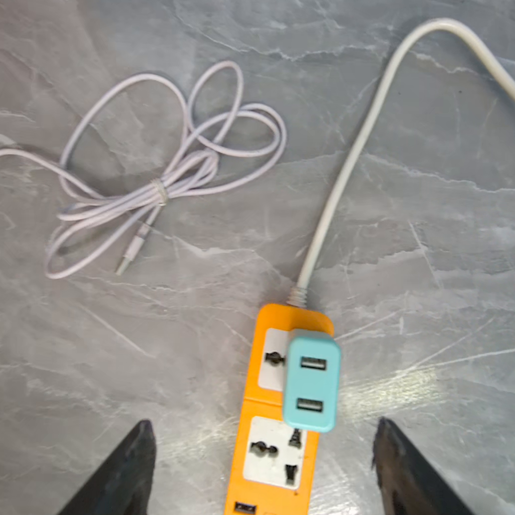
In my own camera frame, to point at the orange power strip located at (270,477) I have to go down.
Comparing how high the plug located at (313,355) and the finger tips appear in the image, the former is higher.
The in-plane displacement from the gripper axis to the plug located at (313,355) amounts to 2.3 centimetres to the right and 3.0 centimetres down.
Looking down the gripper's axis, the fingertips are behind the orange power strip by 5.9 centimetres.
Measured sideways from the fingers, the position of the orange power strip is 0.2 centimetres to the right.
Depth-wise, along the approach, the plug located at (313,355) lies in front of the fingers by 6.3 centimetres.
